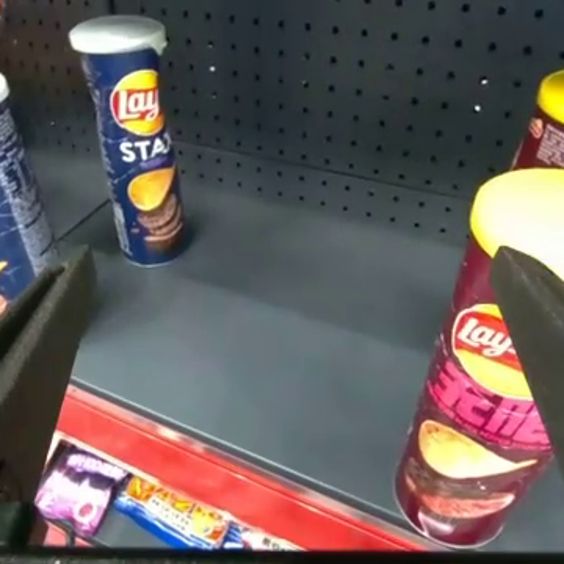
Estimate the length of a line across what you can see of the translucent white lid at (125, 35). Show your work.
Actual span: about 6.9 cm
Endpoints: (69, 35), (165, 35)
Span in the image = 165 - 69 = 96 px
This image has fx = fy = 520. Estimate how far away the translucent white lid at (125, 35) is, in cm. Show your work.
Depth = focal length * actual span / span in the image = 520 * 6.9 / 96 = 37.4 cm
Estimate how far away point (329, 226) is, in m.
0.521
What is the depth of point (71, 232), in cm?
53.3
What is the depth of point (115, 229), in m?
0.533
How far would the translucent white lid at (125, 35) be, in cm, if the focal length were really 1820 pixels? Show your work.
Depth = focal length * actual span / span in the image = 1820 * 6.9 / 96 = 130.8 cm
